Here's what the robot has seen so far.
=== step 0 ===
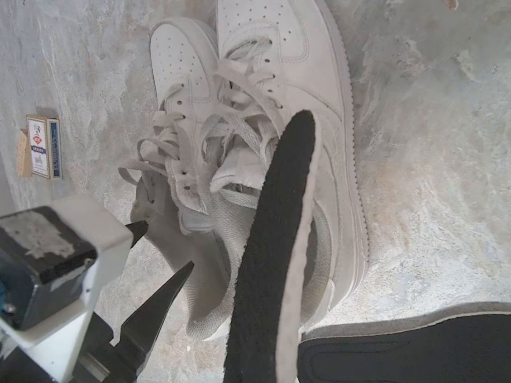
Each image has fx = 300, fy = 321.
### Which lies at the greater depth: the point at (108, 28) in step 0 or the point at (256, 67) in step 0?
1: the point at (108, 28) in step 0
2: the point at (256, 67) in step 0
1

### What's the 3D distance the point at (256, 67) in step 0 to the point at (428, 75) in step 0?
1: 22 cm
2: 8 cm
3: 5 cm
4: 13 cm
4

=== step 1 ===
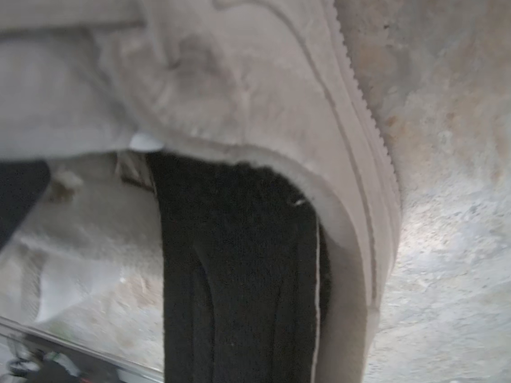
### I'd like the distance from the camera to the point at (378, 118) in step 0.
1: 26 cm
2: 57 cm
1

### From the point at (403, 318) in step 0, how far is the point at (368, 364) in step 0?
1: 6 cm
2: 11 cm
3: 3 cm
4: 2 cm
1

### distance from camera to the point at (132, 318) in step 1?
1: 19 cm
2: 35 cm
2

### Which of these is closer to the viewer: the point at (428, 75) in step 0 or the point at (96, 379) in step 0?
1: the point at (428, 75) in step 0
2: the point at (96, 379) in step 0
2

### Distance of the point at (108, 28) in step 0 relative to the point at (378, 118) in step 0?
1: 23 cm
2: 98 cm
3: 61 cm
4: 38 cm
4

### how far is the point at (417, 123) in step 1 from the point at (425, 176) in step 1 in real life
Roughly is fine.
3 cm

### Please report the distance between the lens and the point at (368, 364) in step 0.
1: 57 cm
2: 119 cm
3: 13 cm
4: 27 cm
4

